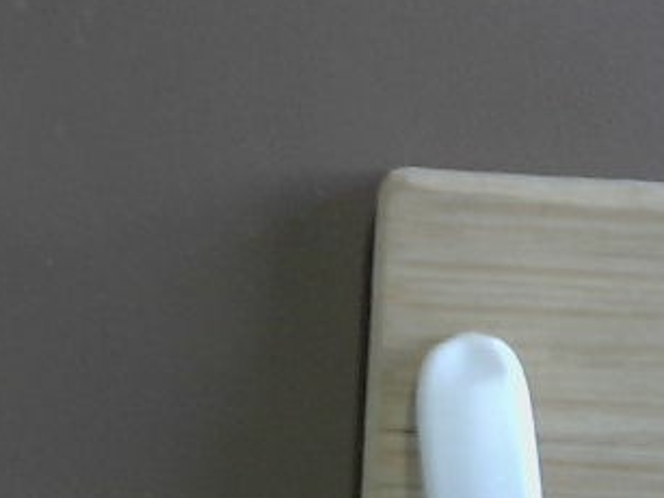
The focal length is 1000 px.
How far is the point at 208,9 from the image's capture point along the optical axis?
173mm

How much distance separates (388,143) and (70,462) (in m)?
0.08

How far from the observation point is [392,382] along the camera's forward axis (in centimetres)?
16.0

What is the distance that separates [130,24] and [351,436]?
8.1cm

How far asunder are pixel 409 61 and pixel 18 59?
68 millimetres

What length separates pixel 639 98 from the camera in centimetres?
16.7

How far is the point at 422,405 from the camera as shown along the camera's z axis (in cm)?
15.1

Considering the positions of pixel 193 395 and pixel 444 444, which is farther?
pixel 193 395

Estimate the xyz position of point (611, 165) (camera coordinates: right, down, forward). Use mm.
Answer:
(48, -14, 169)

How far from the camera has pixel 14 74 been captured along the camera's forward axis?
17.8 centimetres

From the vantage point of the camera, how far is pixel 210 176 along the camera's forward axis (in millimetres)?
177

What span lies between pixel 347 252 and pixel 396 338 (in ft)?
0.07

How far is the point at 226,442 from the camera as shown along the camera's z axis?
0.598ft

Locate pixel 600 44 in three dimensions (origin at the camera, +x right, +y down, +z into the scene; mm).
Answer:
(46, -35, 167)

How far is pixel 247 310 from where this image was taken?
17.9cm

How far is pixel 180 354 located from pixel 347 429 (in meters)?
0.03

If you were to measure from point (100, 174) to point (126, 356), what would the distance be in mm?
32

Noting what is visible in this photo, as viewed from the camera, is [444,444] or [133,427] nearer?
[444,444]

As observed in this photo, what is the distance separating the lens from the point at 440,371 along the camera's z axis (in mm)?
152

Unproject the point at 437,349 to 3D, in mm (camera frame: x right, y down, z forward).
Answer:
(16, 16, 155)
